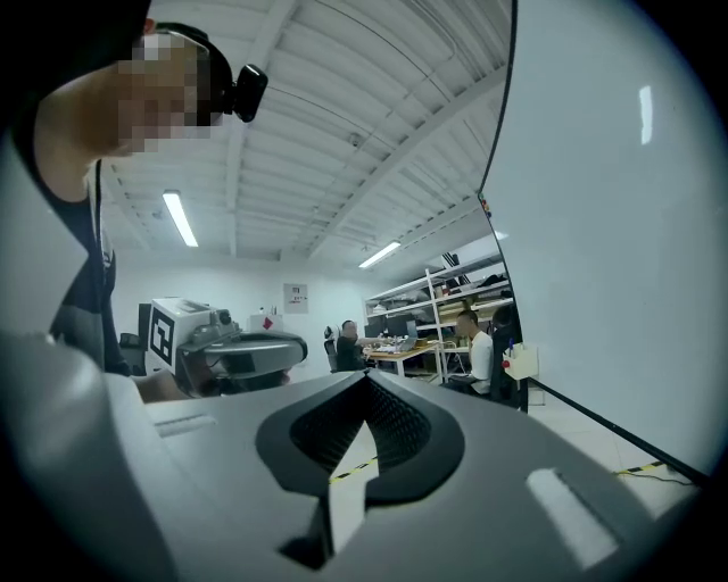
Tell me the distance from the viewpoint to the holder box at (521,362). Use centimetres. Roughly 50 centimetres.
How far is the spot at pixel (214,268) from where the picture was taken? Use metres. The camera is 2.43 metres from the spot at pixel (214,268).
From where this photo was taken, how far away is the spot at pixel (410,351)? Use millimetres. 2150 millimetres.
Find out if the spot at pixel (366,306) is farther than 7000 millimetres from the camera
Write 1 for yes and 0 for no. 0
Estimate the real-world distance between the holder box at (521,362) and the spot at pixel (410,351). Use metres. Approximately 1.74 metres.
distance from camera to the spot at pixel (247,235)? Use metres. The depth is 2.52 metres.
